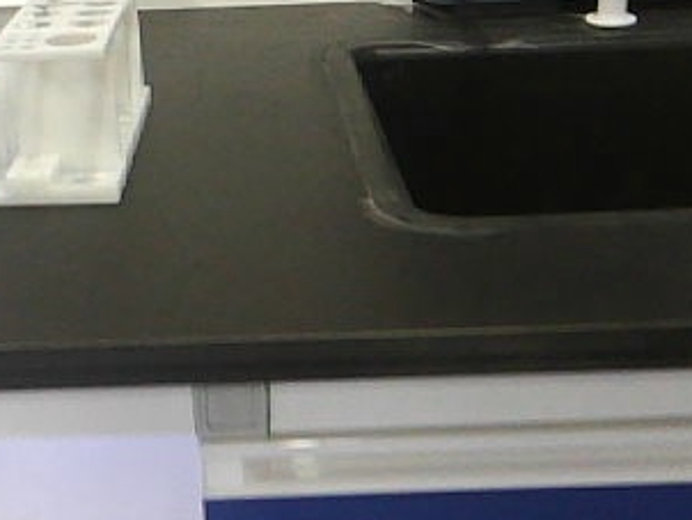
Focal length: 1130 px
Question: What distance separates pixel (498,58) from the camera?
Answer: It's 1029 millimeters away.

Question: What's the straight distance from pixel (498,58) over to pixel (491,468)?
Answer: It's about 525 millimeters.

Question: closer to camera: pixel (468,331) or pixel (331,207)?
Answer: Looks like pixel (468,331).

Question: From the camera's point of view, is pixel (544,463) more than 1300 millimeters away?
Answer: No.

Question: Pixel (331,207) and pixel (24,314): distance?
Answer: 205 millimeters or so.

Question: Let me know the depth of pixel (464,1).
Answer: Depth: 1109 millimeters.

